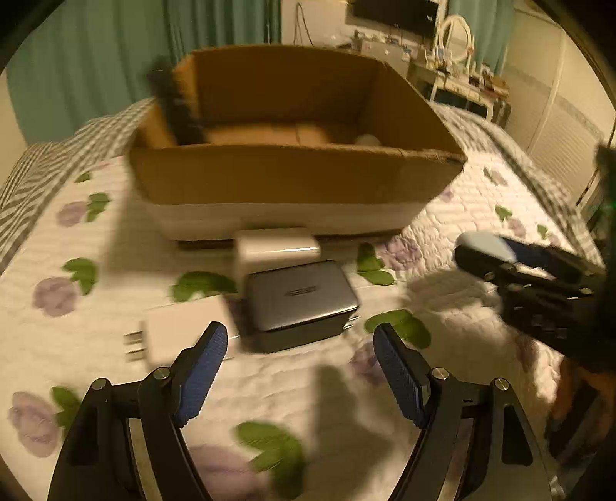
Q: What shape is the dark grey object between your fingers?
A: It is a rectangular block with rounded corners.
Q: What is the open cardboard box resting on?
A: The cardboard box is on the quilted floral bedspread.
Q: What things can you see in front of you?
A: I can see an open cardboard box, a dark grey block, white plug-like blocks, a floral bedspread, another gripper holding a small white object, and a room with curtains behind.
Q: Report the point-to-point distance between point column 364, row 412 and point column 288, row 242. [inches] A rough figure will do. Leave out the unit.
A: 4
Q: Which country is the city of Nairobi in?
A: Kenya
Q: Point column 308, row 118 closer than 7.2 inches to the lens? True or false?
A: False.
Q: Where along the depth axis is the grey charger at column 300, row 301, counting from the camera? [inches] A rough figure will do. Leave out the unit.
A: 5
